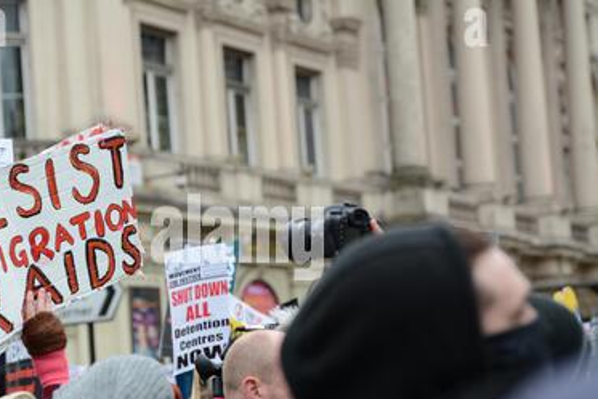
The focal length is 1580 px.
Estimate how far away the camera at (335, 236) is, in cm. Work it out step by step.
Opposite edges: (287, 251), (370, 215)
True size ≈ 26.1 cm
Size in pixels = √((370 - 287)² + (251 - 215)²) = 90 px
Distance = focal length × true size / size in pixels = 1580 × 26.1 / 90 = 458.2 cm
